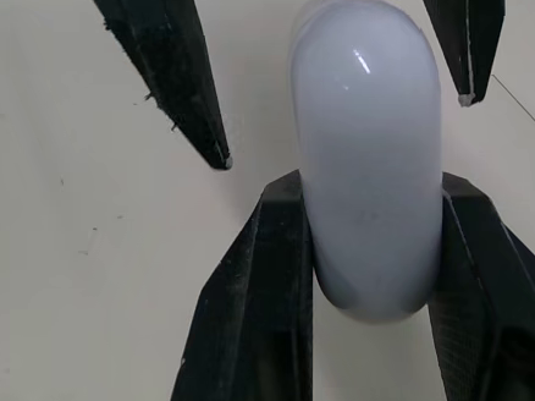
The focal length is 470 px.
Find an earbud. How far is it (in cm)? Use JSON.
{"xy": [364, 78], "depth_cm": 6.5}
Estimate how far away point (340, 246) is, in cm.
7.1
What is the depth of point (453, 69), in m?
0.10
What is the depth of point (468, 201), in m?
0.07
